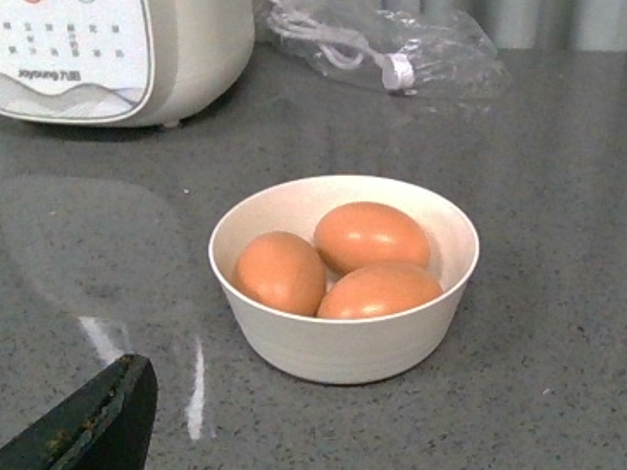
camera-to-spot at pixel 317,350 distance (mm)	272
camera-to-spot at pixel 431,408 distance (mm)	280
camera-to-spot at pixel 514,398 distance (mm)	284
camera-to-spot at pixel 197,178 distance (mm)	462
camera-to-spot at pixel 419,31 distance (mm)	592
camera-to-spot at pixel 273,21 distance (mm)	687
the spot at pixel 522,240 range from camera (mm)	387
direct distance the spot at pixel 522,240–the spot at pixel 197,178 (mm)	215
